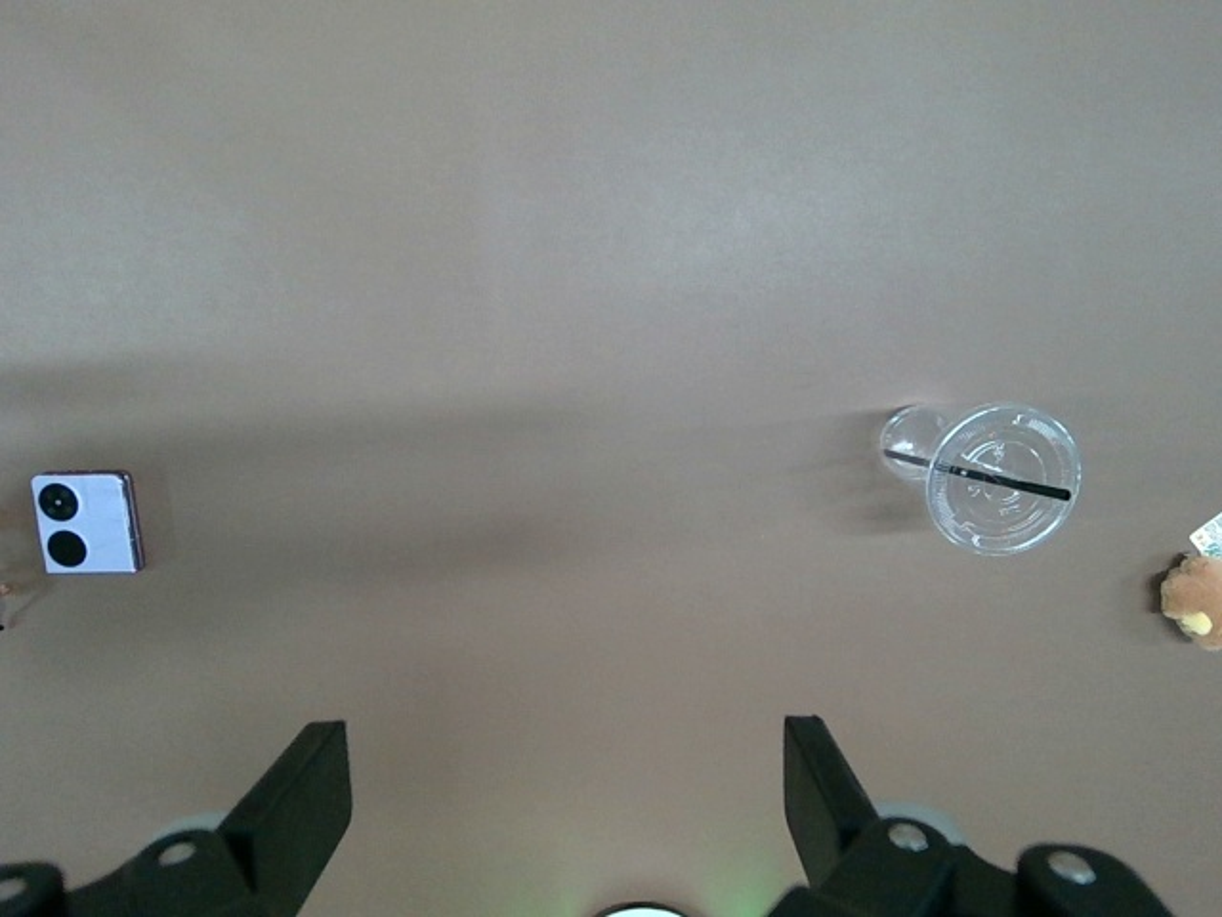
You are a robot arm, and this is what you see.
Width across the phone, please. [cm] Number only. 8
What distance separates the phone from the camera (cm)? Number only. 60
